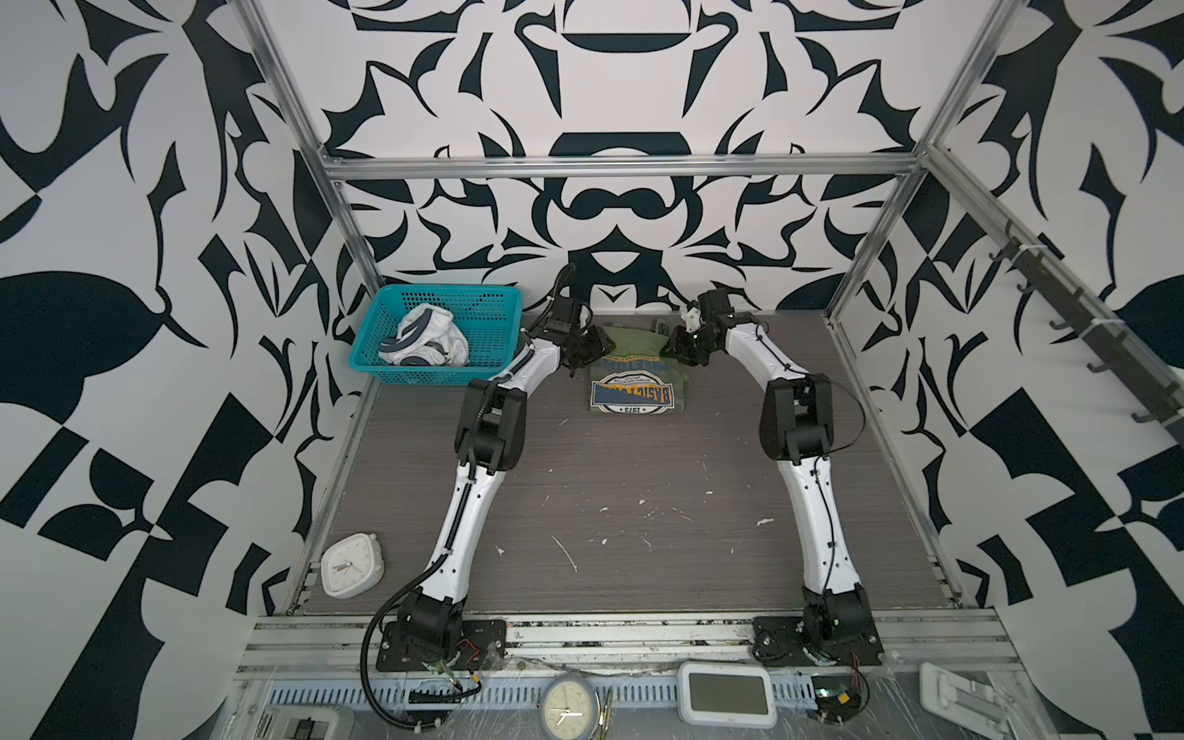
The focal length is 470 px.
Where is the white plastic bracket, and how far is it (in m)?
(947, 695), 0.688 m
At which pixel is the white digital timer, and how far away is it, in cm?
(709, 695), 67.3 cm
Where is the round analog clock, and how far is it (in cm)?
(568, 702), 66.9 cm
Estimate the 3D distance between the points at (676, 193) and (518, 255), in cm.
40.4
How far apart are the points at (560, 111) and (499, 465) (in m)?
0.67
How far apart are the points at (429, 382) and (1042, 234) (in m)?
1.13
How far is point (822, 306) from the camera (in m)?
1.28
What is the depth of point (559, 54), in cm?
81.6
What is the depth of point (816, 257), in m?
1.15
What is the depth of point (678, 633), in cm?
76.6
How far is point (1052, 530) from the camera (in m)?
0.70
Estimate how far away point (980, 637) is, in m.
0.77
